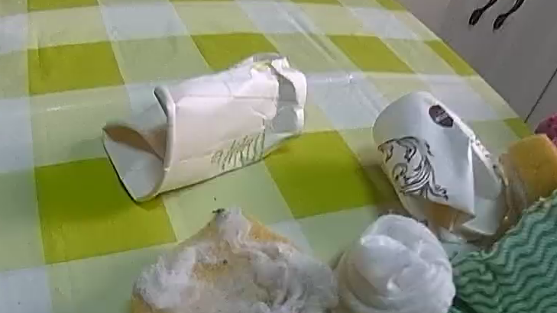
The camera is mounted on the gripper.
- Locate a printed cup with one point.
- (424,165)
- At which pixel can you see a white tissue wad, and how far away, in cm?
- (397,283), 15.5 centimeters
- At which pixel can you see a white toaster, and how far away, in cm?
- I don't see the white toaster anywhere in the frame.
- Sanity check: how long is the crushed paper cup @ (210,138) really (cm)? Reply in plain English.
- Around 10.3 centimeters, longest side.
